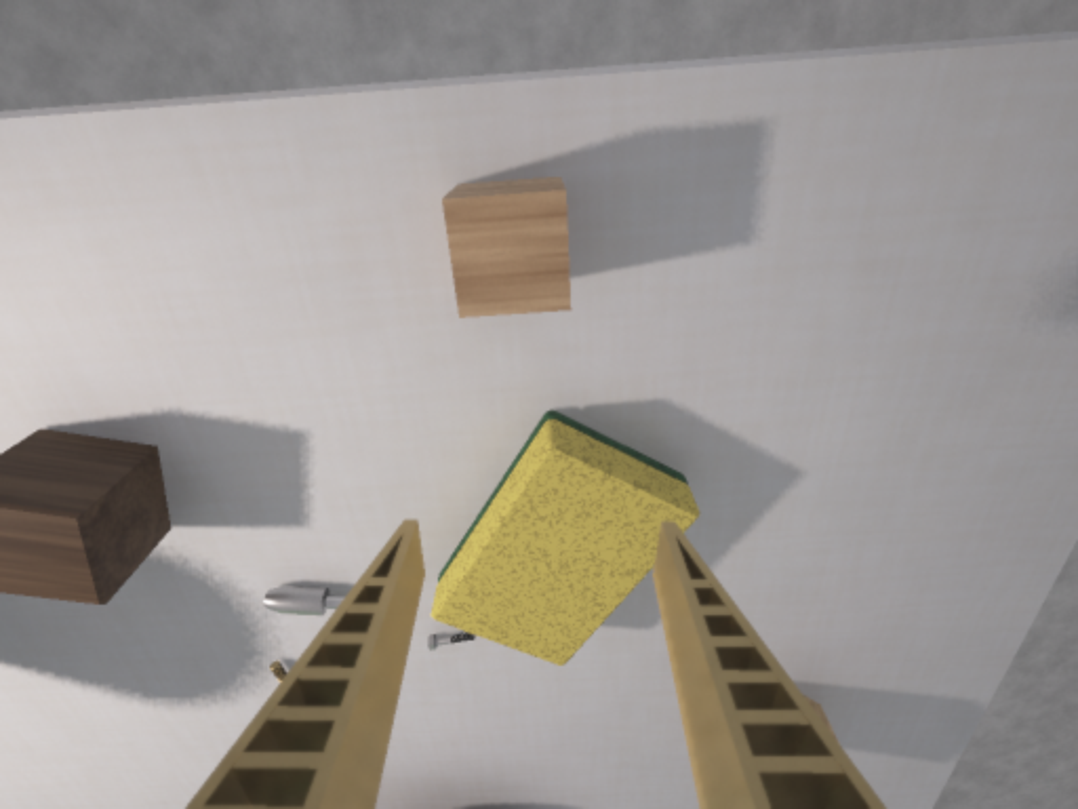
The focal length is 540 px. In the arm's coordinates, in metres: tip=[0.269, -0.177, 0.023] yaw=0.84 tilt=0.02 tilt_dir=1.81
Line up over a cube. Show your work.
Cube: at (508, 247)
Spot straight below the gripper: (536, 370)
Offset right in the image ~ -0.008 m
Offset up in the image ~ 0.051 m
Image right, in the arm's axes = (cos(yaw), sin(yaw)) = (cos(0.84), sin(0.84)) = (0.667, 0.745)
Image up, in the arm's axes = (-sin(yaw), cos(yaw)) = (-0.745, 0.667)
Move = offset right * image right + offset up * image up = -0.008 * (0.667, 0.745) + 0.051 * (-0.745, 0.667) = (-0.043, 0.028) m
Goal = tip + move = (0.269, -0.177) + (-0.043, 0.028) = (0.226, -0.149) m
Distance to move = sqrt((-0.043)**2 + 0.028**2) = 0.051 m
Lined up to begin with (within 0.02 m)? 0.051 >= 0.02, so no
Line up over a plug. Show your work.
Plug: at (302, 599)
Spot straight below the gripper: (536, 370)
Offset right in the image ~ -0.101 m
Offset up in the image ~ -0.106 m
Image right, in the arm's axes = (cos(yaw), sin(yaw)) = (cos(0.84), sin(0.84)) = (0.667, 0.745)
Image up, in the arm's axes = (-sin(yaw), cos(yaw)) = (-0.745, 0.667)
Move = offset right * image right + offset up * image up = -0.101 * (0.667, 0.745) + (-0.106) * (-0.745, 0.667) = (0.012, -0.146) m
Goal = tip + move = (0.269, -0.177) + (0.012, -0.146) = (0.281, -0.323) m
Distance to move = sqrt(0.012**2 + (-0.146)**2) = 0.146 m
Lined up to begin with (within 0.02 m)? 0.146 >= 0.02, so no
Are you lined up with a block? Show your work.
Block: at (78, 515)
Spot straight below the gripper: (536, 370)
Offset right in the image ~ -0.145 m
Offset up in the image ~ -0.032 m
Image right, in the arm's axes = (cos(yaw), sin(yaw)) = (cos(0.84), sin(0.84)) = (0.667, 0.745)
Image up, in the arm's axes = (-sin(yaw), cos(yaw)) = (-0.745, 0.667)
Move = offset right * image right + offset up * image up = -0.145 * (0.667, 0.745) + (-0.032) * (-0.745, 0.667) = (-0.073, -0.129) m
Goal = tip + move = (0.269, -0.177) + (-0.073, -0.129) = (0.196, -0.306) m
Distance to move = sqrt((-0.073)**2 + (-0.129)**2) = 0.148 m
Lined up (within 0.02 m)? 0.148 >= 0.02, so no
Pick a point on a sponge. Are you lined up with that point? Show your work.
Sponge: at (561, 540)
Spot straight below the gripper: (536, 370)
Offset right in the image ~ 0.009 m
Offset up in the image ~ -0.058 m
Image right, in the arm's axes = (cos(yaw), sin(yaw)) = (cos(0.84), sin(0.84)) = (0.667, 0.745)
Image up, in the arm's axes = (-sin(yaw), cos(yaw)) = (-0.745, 0.667)
Move = offset right * image right + offset up * image up = 0.009 * (0.667, 0.745) + (-0.058) * (-0.745, 0.667) = (0.049, -0.032) m
Goal = tip + move = (0.269, -0.177) + (0.049, -0.032) = (0.318, -0.209) m
Distance to move = sqrt(0.049**2 + (-0.032)**2) = 0.059 m
Lined up (within 0.02 m)? 0.059 >= 0.02, so no
